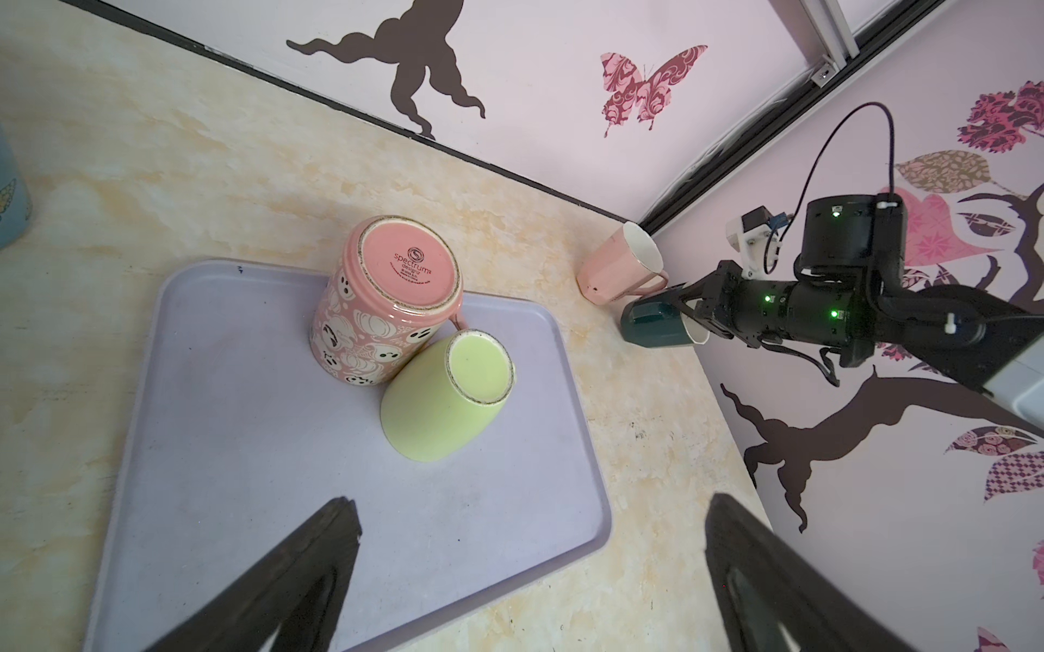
The pale green ceramic mug at pixel 447,392 narrower than 5 inches? (Y/N) Y
Is the pink ghost-patterned mug at pixel 393,295 too wide for fingers limited to a 6.7 inches opening? (Y/N) N
